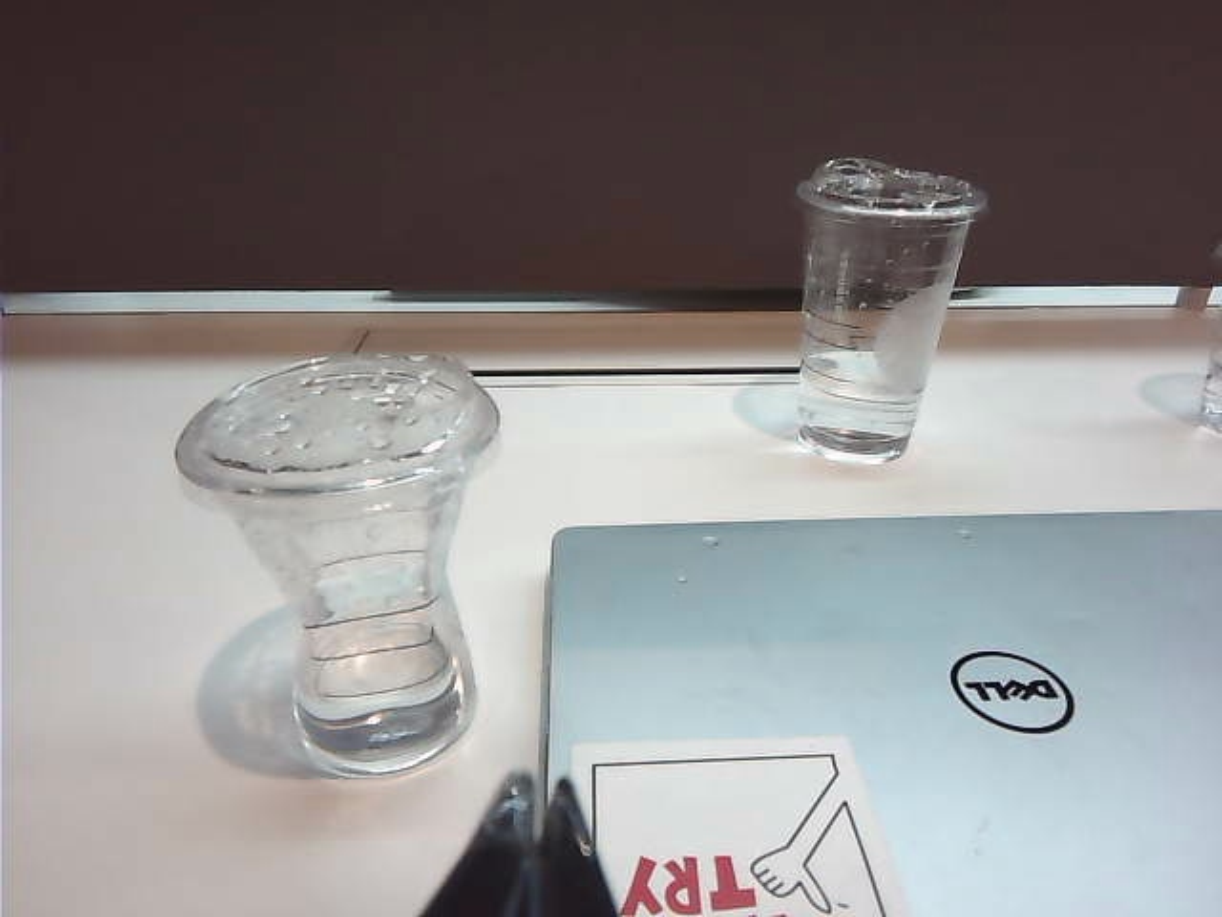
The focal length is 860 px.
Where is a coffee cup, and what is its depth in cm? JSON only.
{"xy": [354, 554], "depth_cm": 24.5}
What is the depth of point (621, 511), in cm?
44.9
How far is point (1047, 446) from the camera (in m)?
0.517
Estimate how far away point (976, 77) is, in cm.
63.7
